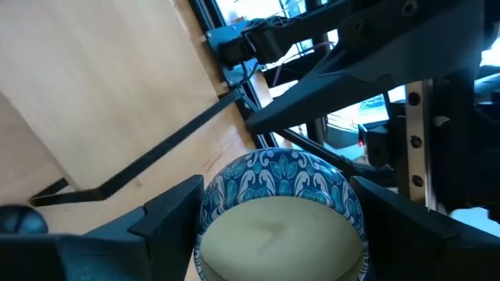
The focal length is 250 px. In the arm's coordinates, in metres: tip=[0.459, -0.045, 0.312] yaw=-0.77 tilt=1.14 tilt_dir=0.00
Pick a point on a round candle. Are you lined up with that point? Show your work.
Round candle: pixel (282, 222)
Where the gripper would land if lowered straight down: (93, 204)
Error right in the image ≈ -0.014 m, ignoring height (the point only appears right of the landing spot because of the viewpoint)
Error up in the image ≈ -0.015 m
Image right, in the arm's axes = (cos(yaw), sin(yaw)) = (cos(-0.77), sin(-0.77)) = (0.718, -0.696)
Image up, in the arm's axes = (-sin(yaw), cos(yaw)) = (0.696, 0.718)
Move = error right × image right + error up × image up = -0.014 × (0.718, -0.696) + (-0.015) × (0.696, 0.718) = (-0.020, -0.001) m
Goal = tip + move = (0.459, -0.045) + (-0.020, -0.001) = (0.439, -0.046) m
Length of the move = √((-0.020)² + (-0.001)²) = 0.02002 m
Lined up (within 0.02 m)? 0.02002 ≥ 0.02, so no
